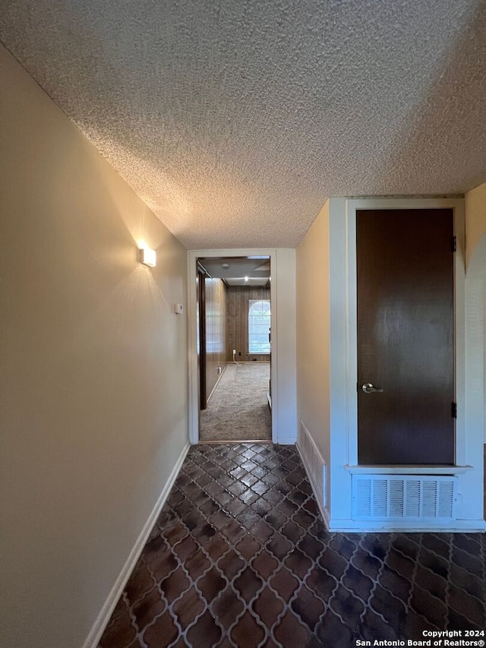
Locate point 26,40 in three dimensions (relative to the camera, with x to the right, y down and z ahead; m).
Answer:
(-0.61, -0.80, 0.72)

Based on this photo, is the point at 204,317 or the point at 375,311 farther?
the point at 204,317

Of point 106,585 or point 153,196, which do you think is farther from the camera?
point 153,196

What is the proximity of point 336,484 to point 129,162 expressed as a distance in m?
2.31

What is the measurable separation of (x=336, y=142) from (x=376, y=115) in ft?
0.61

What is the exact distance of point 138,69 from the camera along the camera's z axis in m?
0.80

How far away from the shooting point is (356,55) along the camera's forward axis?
76 centimetres

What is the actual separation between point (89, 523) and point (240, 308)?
24.6 feet

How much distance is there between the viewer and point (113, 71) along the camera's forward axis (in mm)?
808

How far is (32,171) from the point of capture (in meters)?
0.85

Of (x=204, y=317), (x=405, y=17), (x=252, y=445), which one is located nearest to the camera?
(x=405, y=17)

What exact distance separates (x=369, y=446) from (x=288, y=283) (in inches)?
72.7

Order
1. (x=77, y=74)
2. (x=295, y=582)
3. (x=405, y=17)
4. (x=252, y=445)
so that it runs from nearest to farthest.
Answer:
(x=405, y=17) → (x=77, y=74) → (x=295, y=582) → (x=252, y=445)

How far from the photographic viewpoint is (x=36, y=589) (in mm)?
846

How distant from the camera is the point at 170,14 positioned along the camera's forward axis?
0.66 metres

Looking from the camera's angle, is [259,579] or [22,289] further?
[259,579]

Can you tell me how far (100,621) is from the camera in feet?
3.82

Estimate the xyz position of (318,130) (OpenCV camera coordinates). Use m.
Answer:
(0.31, -0.80, 1.07)

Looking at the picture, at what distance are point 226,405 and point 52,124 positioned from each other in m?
4.07

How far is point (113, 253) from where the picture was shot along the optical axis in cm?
135

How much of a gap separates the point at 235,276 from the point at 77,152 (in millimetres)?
4435

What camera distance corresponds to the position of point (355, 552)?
1.59 m

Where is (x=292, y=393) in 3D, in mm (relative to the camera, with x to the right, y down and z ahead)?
(586, 823, 3029)
